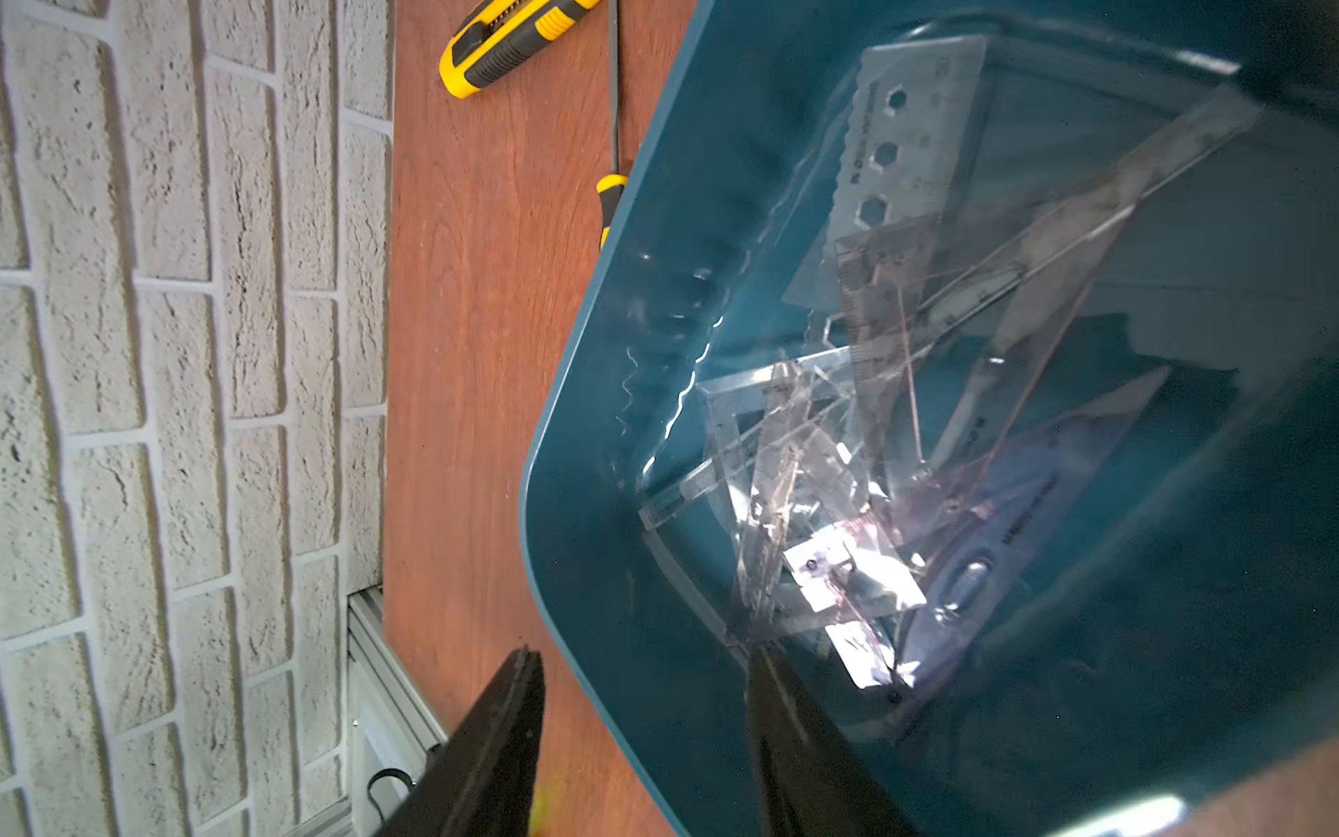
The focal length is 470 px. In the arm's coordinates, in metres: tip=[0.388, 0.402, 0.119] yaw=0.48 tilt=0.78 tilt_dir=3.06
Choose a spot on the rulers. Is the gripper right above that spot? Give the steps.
Rulers: at (834, 508)
Where the gripper would land: (830, 545)
Gap right in the picture: about 0.001 m
Gap up in the picture: about 0.013 m
Picture right, in the arm's axes = (cos(yaw), sin(yaw)) = (cos(0.48), sin(0.48)) = (0.887, 0.462)
Picture up, in the arm's axes = (-sin(yaw), cos(yaw)) = (-0.462, 0.887)
Move = gap right * picture right + gap up * picture up = 0.001 * (0.887, 0.462) + 0.013 * (-0.462, 0.887) = (-0.005, 0.012) m
Goal = tip + move = (0.388, 0.402) + (-0.005, 0.012) = (0.383, 0.414) m
Distance to move = sqrt((-0.005)^2 + 0.012^2) = 0.013 m
Lined up (within 0.02 m)? 0.013 < 0.02, so yes
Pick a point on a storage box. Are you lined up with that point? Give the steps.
Storage box: at (541, 508)
Where the gripper would land: (830, 545)
Gap right in the picture: about -0.100 m
Gap up in the picture: about 0.005 m
Picture right, in the arm's axes = (cos(yaw), sin(yaw)) = (cos(0.48), sin(0.48)) = (0.887, 0.462)
Picture up, in the arm's axes = (-sin(yaw), cos(yaw)) = (-0.462, 0.887)
Move = gap right * picture right + gap up * picture up = -0.100 * (0.887, 0.462) + 0.005 * (-0.462, 0.887) = (-0.091, -0.042) m
Goal = tip + move = (0.388, 0.402) + (-0.091, -0.042) = (0.297, 0.360) m
Distance to move = sqrt((-0.091)^2 + (-0.042)^2) = 0.100 m
Lined up (within 0.02 m)? 0.100 >= 0.02, so no
